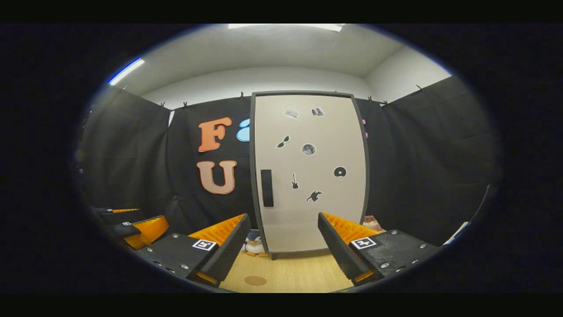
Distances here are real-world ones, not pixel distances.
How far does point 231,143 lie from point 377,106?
1.415m

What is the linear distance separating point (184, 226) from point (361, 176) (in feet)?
4.467

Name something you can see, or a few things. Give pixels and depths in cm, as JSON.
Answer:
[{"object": "shut cabinet door", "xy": [308, 171], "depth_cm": 44.5}]

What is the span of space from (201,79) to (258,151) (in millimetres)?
1978

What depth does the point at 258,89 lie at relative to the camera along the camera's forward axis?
146.9 cm

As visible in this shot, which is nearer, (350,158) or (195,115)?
(350,158)

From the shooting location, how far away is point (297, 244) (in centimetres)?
46.6

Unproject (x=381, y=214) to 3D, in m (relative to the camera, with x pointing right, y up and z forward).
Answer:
(0.928, -0.558, 0.978)

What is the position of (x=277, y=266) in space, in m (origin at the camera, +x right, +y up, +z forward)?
(-0.023, -0.609, 0.531)

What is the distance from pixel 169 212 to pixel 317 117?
1.330 m

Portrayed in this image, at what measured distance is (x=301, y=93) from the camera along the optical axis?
0.483 meters

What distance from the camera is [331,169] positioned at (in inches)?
17.51

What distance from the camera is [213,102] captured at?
1049 millimetres

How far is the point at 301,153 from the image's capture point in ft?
1.475

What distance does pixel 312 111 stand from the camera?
1.525 feet

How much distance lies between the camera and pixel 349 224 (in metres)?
0.107

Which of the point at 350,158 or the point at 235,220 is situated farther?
the point at 350,158

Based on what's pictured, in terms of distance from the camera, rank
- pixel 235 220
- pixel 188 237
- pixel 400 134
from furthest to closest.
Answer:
pixel 400 134, pixel 235 220, pixel 188 237
